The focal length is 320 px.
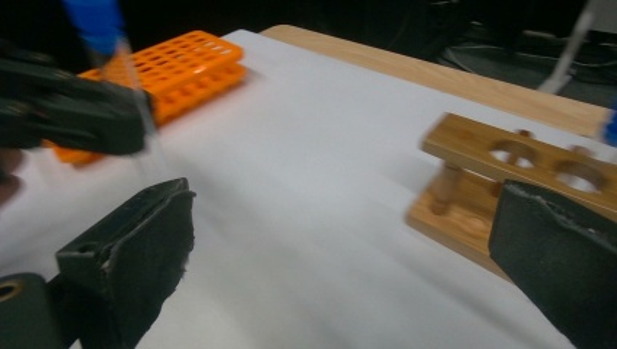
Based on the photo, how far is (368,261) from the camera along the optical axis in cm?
22.7

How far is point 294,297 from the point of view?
214mm

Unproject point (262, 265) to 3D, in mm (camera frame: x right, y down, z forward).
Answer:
(-33, 67, 233)

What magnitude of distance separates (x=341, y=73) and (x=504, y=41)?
1.456 m

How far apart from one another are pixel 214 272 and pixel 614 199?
0.771 feet

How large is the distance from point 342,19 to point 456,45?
75.8 cm

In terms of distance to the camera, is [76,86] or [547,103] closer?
[76,86]

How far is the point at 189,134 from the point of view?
0.362m

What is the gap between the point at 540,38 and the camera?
1756 millimetres

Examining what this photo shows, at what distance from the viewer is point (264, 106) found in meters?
0.388

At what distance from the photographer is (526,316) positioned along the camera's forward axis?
7.47 inches

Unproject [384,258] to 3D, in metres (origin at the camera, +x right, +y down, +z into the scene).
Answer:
(0.055, 0.060, 0.227)

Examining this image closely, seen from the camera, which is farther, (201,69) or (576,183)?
(201,69)

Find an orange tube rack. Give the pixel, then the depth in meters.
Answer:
[181,66], 0.386 meters

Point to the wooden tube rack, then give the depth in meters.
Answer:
(475,141), 0.179 meters

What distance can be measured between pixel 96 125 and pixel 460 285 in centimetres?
22.7

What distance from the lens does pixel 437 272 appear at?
0.706ft

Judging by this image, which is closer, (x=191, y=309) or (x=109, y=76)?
(x=109, y=76)

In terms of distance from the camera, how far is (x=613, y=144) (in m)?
0.138
